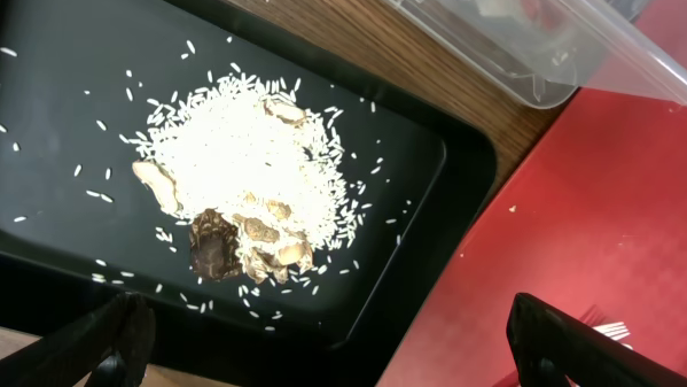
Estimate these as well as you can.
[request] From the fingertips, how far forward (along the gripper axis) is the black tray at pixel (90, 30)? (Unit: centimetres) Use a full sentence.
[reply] The approach-axis offset between the TCP and the black tray at pixel (90, 30) is 13 cm.
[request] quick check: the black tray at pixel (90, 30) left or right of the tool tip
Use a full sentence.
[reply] The lateral correction needed for the black tray at pixel (90, 30) is to the left.
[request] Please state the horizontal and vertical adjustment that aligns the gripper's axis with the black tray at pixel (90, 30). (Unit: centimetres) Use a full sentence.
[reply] In the gripper's own frame, pointing the fingers straight at the black tray at pixel (90, 30) calls for a shift of 12 cm to the left and 6 cm up.
